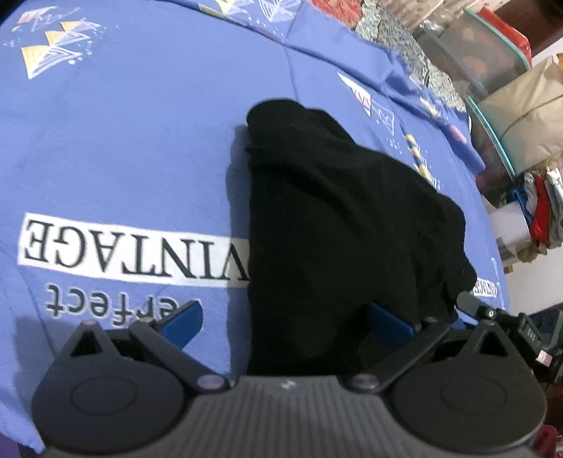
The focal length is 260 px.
- depth at the blue printed bedsheet at column 140, row 148 (millimetres): 168
- distance camera to pixel column 466, row 50 (millimetres): 766
- camera range to pixel column 165, row 359 (millimetres): 67
- range to pixel column 259, row 347 (millimetres): 145
- closer one (pixel column 129, row 203, pixel column 199, row 160): pixel column 129, row 203
- more remote of pixel column 222, row 264 and pixel column 350, row 302: pixel column 222, row 264
